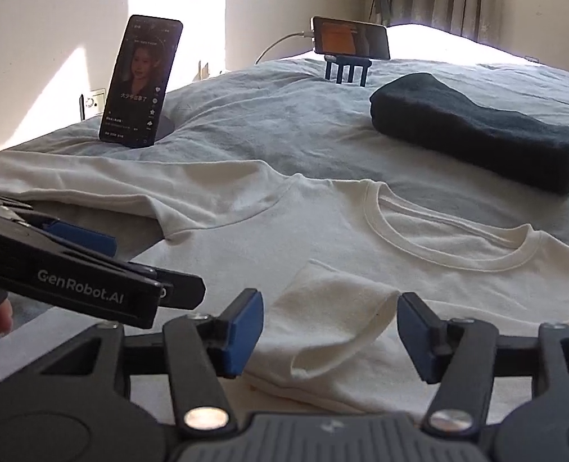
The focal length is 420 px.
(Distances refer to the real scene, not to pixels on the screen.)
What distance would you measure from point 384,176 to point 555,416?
0.373 meters

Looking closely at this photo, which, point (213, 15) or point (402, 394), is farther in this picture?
point (213, 15)

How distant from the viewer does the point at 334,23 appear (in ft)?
2.345

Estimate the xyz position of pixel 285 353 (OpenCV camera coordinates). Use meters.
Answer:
(0.000, 0.060, 0.198)

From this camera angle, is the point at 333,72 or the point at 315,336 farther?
the point at 333,72

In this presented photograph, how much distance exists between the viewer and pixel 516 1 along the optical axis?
180.6cm

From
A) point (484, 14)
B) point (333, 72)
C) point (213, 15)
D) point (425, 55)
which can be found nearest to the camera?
point (333, 72)

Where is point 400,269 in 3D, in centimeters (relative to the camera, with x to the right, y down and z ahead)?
(8.2, 2.8, 28.9)

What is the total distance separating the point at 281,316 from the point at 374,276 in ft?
0.305

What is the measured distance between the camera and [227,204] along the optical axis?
0.355m

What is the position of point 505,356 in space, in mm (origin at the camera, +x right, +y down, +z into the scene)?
(49, 29, 82)

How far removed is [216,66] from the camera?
1.531 m

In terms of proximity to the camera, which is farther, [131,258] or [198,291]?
[131,258]

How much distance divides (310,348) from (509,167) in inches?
13.31

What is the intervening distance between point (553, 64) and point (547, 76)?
3.970ft

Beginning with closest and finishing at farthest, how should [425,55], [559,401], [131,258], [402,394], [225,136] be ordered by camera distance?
[559,401]
[402,394]
[131,258]
[225,136]
[425,55]

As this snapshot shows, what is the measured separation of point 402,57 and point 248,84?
48.7 cm

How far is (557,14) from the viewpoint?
5.609 ft

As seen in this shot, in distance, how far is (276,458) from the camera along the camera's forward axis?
2.02 inches

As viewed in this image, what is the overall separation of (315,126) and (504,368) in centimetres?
47.0

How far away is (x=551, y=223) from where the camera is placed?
33.9 cm

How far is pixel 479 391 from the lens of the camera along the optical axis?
63 mm

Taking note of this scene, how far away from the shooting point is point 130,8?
3.646ft
